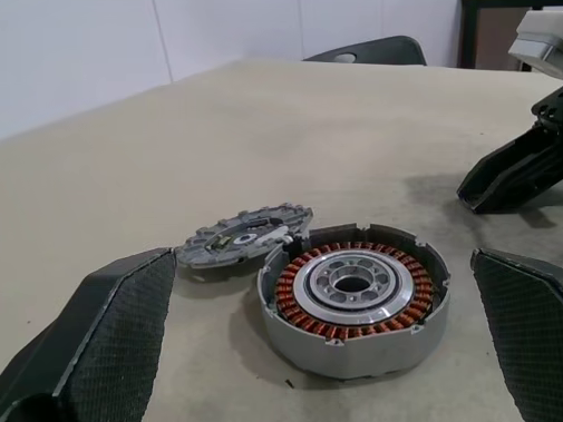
[INFO] lens-to-surface at <221, 334> distance: 22.4 cm
[INFO] the surface at <311, 234> observed depth: 23.8 cm
[INFO] the surface at <282, 280> depth from viewpoint: 22.0 cm
